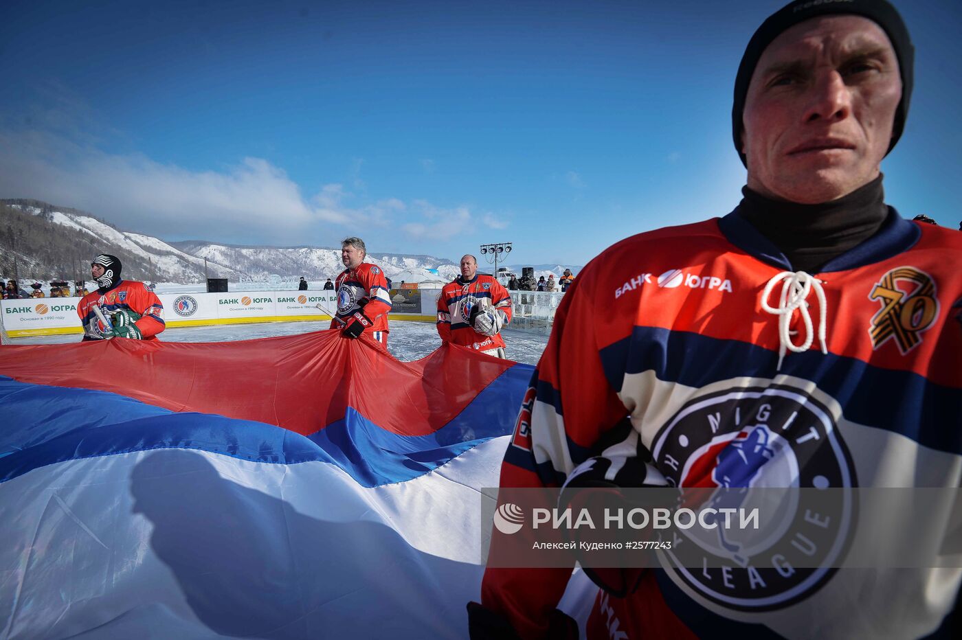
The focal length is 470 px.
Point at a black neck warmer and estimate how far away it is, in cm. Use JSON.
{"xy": [817, 223], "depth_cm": 48.7}
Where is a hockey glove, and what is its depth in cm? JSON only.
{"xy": [610, 497], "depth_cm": 51.5}
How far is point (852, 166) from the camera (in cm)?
46.4
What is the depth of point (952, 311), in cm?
42.3
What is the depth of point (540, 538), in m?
0.550
